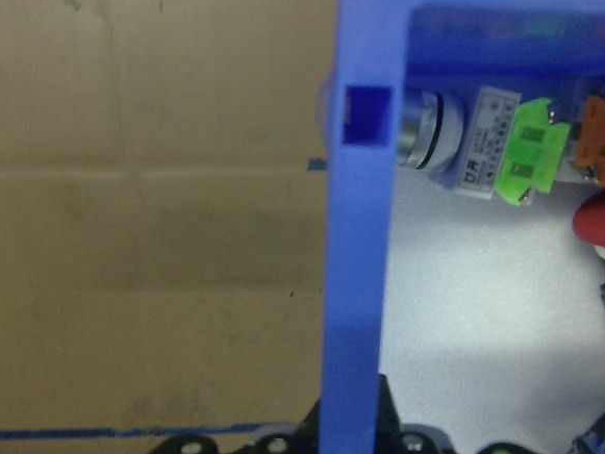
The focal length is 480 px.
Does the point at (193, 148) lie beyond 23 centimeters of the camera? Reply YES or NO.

YES.

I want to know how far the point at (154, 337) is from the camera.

41.0 centimeters.

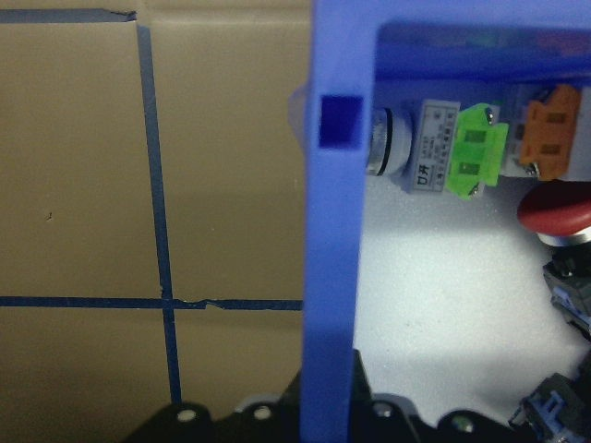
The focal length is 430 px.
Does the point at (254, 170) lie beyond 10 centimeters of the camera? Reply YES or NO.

YES.

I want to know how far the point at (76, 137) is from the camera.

35.1 centimeters.

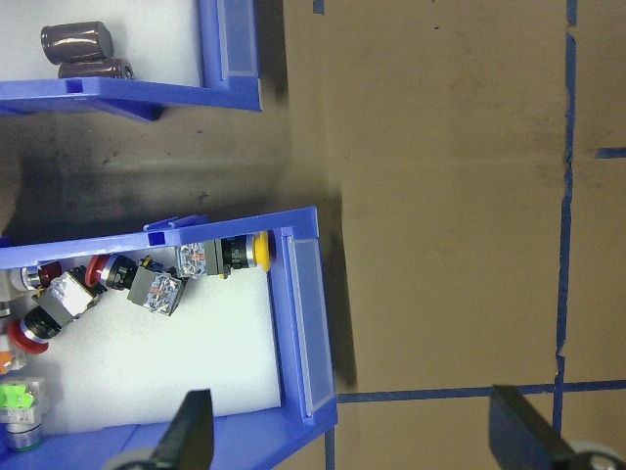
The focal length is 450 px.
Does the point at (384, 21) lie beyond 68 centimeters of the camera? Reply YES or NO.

NO.

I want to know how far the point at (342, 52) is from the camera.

42.0 centimeters.

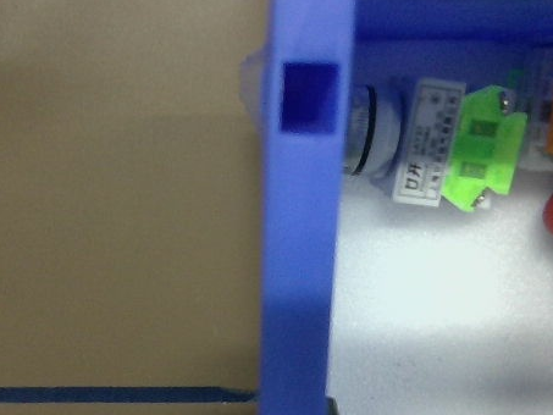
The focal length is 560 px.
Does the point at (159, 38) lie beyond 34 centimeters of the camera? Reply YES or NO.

NO.

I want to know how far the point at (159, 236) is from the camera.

28.5 centimeters.

